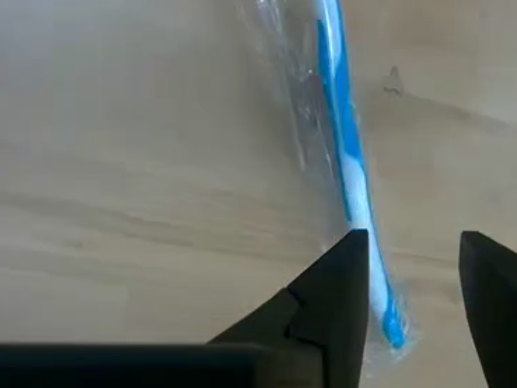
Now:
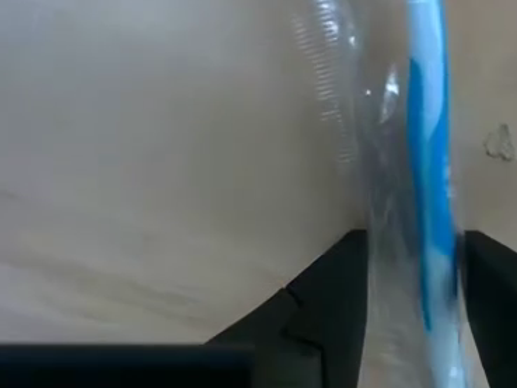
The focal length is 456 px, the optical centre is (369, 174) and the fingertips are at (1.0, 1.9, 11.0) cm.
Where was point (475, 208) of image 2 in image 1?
[380, 133]
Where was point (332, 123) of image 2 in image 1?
[265, 70]
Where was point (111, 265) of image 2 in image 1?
[101, 197]
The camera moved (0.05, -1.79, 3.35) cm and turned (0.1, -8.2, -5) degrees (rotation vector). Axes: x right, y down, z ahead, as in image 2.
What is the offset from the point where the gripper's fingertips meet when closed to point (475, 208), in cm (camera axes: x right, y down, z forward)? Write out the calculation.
Same point in image 1: (380, 133)
Lens distortion: small
Corrected for the turn = (380, 133) rotated by (-0.1, 8.2, 5) degrees = (449, 137)
Parallax in y = 137 - 208 = -71 px
Pixels from centre = 137 - 174 = -37 px
Depth = (focal length * move down - pixels from centre * move ahead) / parallax = (456 * (-1.79) - (-37) * 3.35) / (-71) = (-816.24 - (-123.95)) / (-71) = -692.29 / (-71) = 9.8 cm
Right of the camera = (x - centre x) * depth / focal length = (475 - 369) * 9.8 / 456 = 2.3 cm
Down from the camera = (y - centre y) * depth / focal length = (208 - 174) * 9.8 / 456 = 0.7 cm
From the fingertips = (right, down, depth) - fingertips = (2.3, 0.7, 9.8) - (1.0, 1.9, 11.0) = (1.3, -1.2, -1.2) cm
Between the fingers? maybe
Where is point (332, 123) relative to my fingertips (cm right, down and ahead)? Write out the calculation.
Same point in image 1: (265, 70)
Lens distortion: small
Corrected for the turn = (265, 70) rotated by (-0.1, 8.2, 5) degrees = (341, 67)
Parallax in y = 67 - 123 = -56 px
Pixels from centre = 67 - 174 = -107 px
Depth = (focal length * move down - pixels from centre * move ahead) / parallax = (456 * (-1.79) - (-107) * 3.35) / (-56) = (-816.24 - (-358.45)) / (-56) = -457.79 / (-56) = 8.2 cm
Right of the camera = (x - centre x) * depth / focal length = (332 - 369) * 8.2 / 456 = -0.7 cm
Down from the camera = (y - centre y) * depth / focal length = (123 - 174) * 8.2 / 456 = -0.9 cm
From the fingertips = (right, down, depth) - fingertips = (-0.7, -0.9, 8.2) - (1.0, 1.9, 11.0) = (-1.7, -2.8, -2.8) cm
Between the fingers? no
